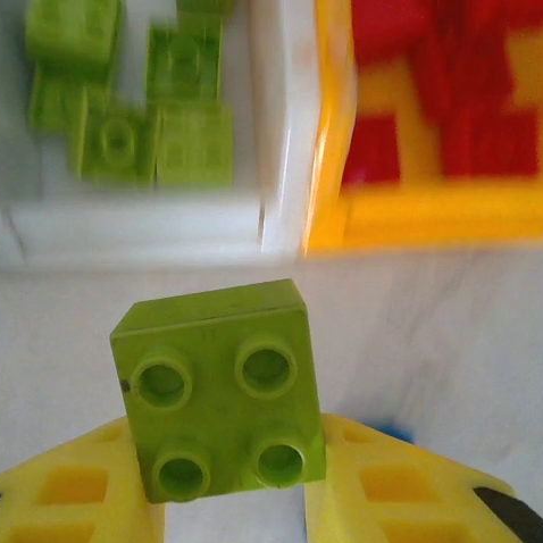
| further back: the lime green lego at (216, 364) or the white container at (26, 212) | The white container. |
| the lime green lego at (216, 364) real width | 3.3cm. |
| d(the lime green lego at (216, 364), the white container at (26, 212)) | 11.3cm. |
